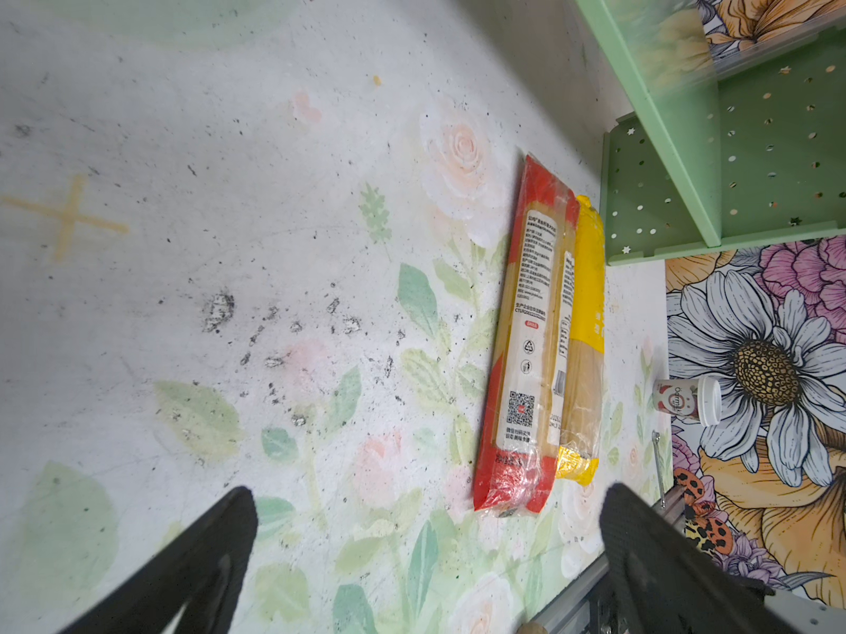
[request] does the red-ended pasta bag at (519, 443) fall within 4 inches of gripper tips
Return a boolean.
[reply] false
